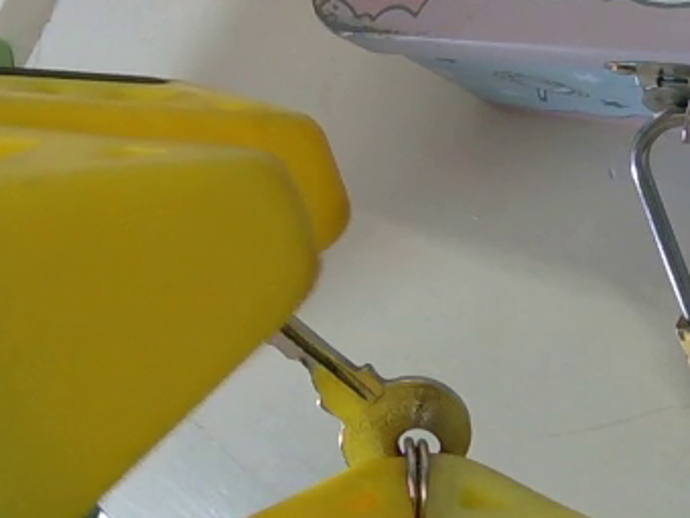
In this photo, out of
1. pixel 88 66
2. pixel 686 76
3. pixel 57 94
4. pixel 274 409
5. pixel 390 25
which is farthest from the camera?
pixel 88 66

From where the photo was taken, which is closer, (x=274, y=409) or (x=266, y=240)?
(x=266, y=240)

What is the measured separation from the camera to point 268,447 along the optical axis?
282mm

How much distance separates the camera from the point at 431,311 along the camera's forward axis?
0.24 metres

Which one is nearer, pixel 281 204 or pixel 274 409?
pixel 281 204

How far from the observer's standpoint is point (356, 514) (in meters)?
0.08

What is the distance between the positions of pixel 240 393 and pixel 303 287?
0.23 metres

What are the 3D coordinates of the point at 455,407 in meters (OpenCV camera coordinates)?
(0.013, 0.017, 0.094)

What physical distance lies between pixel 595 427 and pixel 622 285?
3.8cm

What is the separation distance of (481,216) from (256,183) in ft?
0.56

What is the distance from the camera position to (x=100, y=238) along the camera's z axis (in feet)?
0.21

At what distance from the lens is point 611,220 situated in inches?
8.28

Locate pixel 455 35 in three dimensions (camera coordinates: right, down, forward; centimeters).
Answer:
(2.3, -4.6, 15.9)

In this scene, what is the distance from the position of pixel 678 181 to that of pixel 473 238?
0.06m

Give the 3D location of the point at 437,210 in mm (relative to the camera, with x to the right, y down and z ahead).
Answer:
(29, -15, 248)

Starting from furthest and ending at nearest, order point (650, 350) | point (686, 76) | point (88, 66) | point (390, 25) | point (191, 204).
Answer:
point (88, 66)
point (650, 350)
point (390, 25)
point (686, 76)
point (191, 204)

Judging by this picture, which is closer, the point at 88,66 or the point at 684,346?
the point at 684,346

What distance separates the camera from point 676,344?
195mm

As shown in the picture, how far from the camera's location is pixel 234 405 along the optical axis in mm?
295

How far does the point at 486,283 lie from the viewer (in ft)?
0.77

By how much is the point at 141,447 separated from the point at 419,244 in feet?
0.62

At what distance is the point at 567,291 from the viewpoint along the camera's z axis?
0.710ft
